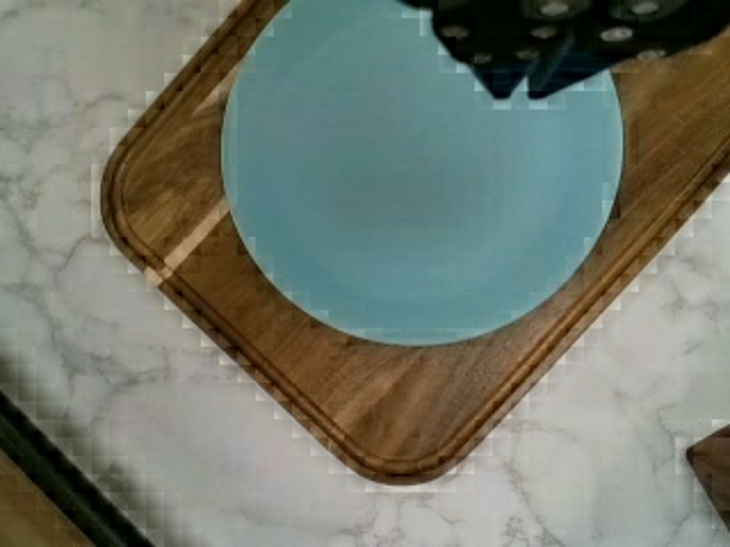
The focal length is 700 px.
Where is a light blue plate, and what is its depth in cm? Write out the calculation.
Pixel: (418, 194)
Edges: (226, 115), (591, 245)
Size in the image = √((591 - 226)² + (245 - 115)²) = 387 px
Real size ≈ 24.8 cm
Depth = focal length × real size / size in the image = 700 × 24.8 / 387 = 44.9 cm
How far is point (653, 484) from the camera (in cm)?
45.1
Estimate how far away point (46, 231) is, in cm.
50.3
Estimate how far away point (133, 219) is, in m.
0.490
